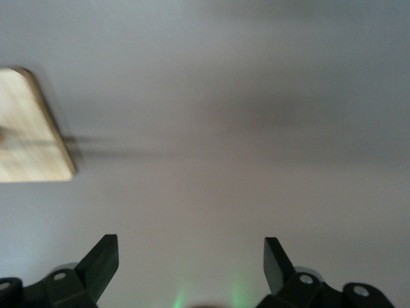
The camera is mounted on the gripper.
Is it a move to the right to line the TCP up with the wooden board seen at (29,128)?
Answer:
no
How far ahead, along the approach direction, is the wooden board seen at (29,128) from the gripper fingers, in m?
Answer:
~0.160 metres
